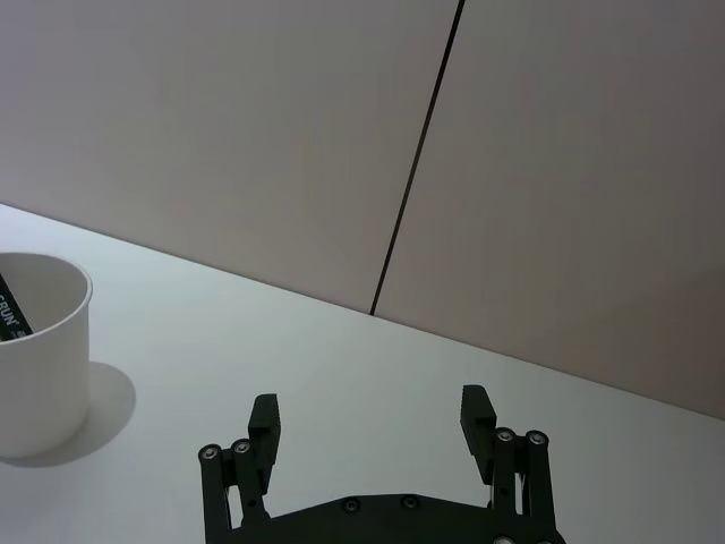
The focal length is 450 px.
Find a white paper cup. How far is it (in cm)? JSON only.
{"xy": [43, 365], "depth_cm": 24.9}
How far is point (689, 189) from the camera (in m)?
0.359
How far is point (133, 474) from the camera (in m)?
0.300
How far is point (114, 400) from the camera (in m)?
0.342
